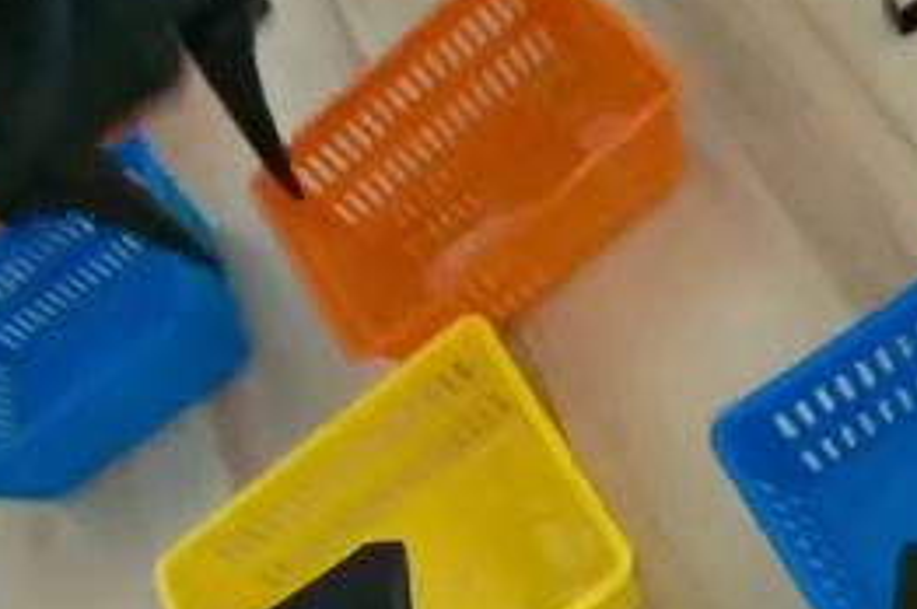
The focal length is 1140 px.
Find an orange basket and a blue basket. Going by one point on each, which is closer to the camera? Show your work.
Orange basket: at (488, 155), depth: about 48.9 cm
Blue basket: at (75, 330), depth: about 55.8 cm
Comparison: 48.9 < 55.8
Answer: orange basket
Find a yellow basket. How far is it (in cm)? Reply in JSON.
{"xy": [435, 467], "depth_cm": 43.0}
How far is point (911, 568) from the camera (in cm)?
10.4
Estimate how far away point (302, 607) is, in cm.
8.8
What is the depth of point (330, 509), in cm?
42.3
